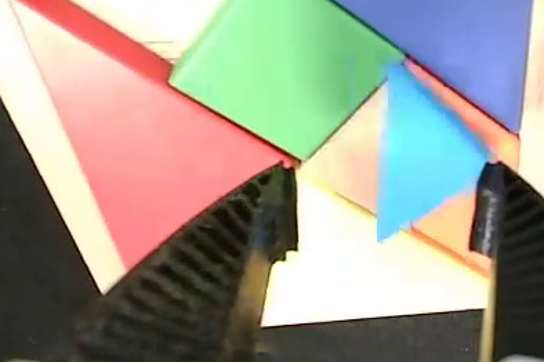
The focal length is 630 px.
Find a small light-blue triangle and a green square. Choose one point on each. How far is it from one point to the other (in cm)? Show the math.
Small light-blue triangle: pixel (423, 148), depth: about 14.0 cm
Green square: pixel (283, 54), depth: about 13.3 cm
Gap in the image plane: about 3.7 cm
Depth gap = 14.0 - 13.3 = 0.7 cm
Distance = sqrt(gap in the image plane^2 + depth gap^2) = sqrt(3.7^2 + 0.7^2) = 3.8 cm
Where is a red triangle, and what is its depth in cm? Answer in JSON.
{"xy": [141, 130], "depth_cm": 14.3}
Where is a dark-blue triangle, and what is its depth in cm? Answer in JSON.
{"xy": [445, 0], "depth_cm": 12.8}
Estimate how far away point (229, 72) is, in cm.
13.5
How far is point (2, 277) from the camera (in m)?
0.182
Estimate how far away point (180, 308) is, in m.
0.091
